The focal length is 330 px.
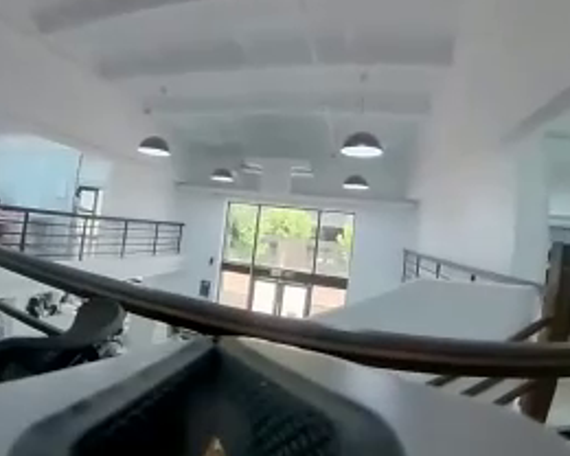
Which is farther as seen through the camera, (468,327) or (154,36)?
(154,36)

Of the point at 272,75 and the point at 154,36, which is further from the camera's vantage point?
the point at 272,75

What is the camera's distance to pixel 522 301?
2.007m

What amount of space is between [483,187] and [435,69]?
65.46 inches

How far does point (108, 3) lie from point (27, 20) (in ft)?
4.678

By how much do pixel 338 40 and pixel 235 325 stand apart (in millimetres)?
3995

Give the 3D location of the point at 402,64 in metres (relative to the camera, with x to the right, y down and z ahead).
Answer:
(1.519, -1.956, 3.762)

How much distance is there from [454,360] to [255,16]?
380.9cm

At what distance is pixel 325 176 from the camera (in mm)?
6452

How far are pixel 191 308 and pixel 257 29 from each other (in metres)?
3.810

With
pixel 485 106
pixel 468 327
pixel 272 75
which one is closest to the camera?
pixel 468 327

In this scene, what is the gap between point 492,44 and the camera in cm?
248.5

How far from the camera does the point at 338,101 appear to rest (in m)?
4.997

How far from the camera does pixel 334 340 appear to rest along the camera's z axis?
76.4cm

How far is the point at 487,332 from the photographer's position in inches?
78.27

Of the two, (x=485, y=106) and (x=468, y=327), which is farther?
(x=485, y=106)

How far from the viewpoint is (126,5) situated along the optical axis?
112.05 inches

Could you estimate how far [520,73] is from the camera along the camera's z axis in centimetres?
209.8

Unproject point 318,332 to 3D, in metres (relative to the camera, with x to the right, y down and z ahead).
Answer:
(0.081, 0.243, 0.785)

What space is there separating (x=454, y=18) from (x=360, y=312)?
3.227m

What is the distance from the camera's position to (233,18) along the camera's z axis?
10.992 feet

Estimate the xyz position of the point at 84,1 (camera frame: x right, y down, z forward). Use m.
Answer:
(-2.318, -2.642, 2.854)

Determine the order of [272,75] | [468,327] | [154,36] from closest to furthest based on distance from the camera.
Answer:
[468,327], [154,36], [272,75]
